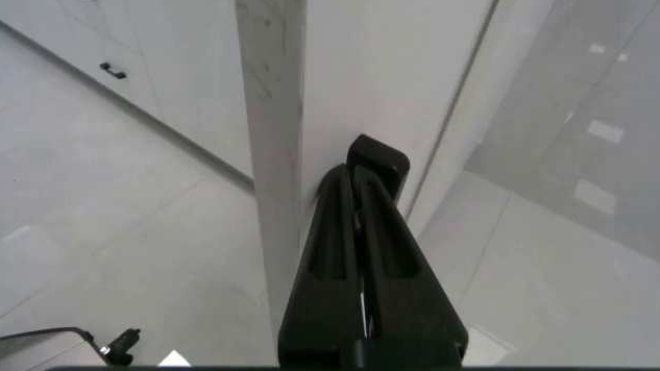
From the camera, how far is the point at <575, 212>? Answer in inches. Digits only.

39.2

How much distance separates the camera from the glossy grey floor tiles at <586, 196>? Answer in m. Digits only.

0.960

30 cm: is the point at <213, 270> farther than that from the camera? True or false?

True

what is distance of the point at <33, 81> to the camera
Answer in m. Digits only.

1.322

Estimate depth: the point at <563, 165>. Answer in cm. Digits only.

94.8

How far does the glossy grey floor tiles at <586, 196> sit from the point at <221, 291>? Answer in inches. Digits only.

40.1

